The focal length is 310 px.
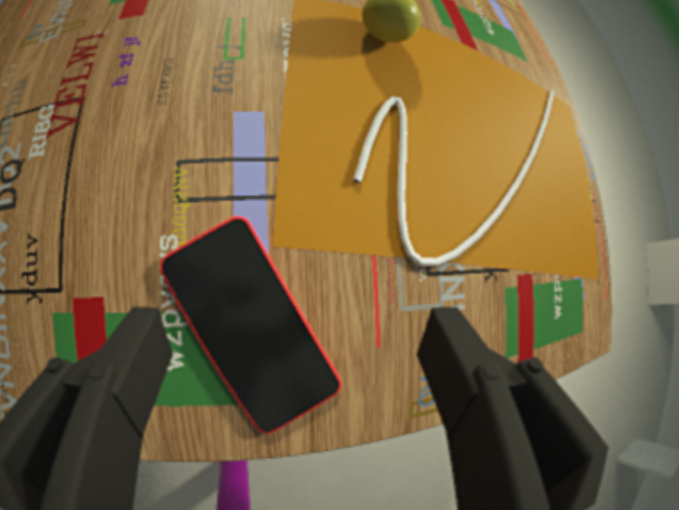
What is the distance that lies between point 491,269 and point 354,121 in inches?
6.93

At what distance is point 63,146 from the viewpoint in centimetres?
16.7

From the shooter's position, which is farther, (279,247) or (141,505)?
(141,505)

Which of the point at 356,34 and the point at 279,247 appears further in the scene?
the point at 356,34

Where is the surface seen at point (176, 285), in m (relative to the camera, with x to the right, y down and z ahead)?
(-0.103, 0.019, 0.179)

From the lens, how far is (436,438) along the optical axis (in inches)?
40.74

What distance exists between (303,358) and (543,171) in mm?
338

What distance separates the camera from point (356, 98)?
0.25 metres

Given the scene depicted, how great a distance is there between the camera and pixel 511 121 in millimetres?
308

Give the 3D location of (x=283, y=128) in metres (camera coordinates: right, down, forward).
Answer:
(-0.040, -0.096, 0.222)

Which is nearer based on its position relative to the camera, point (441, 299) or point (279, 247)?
point (279, 247)

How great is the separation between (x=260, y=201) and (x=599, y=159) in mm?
2618

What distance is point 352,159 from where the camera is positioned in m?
0.24

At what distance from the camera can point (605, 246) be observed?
0.35 meters

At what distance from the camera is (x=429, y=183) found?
255 mm

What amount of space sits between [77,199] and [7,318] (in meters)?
0.11

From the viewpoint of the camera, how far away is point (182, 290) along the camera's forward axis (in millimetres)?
180
